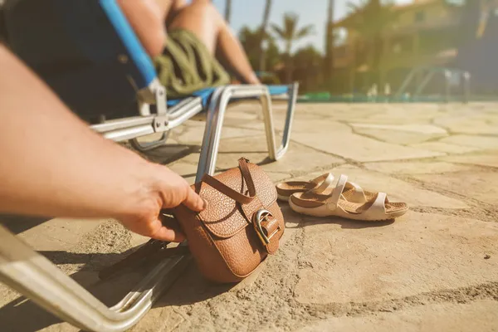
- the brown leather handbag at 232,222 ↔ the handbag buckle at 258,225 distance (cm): 4.3
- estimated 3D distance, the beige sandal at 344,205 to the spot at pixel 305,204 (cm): 7.7
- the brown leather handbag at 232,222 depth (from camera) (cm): 81.4
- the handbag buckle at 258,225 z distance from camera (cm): 83.2
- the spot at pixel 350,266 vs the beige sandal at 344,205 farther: beige sandal at 344,205
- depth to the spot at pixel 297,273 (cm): 86.9
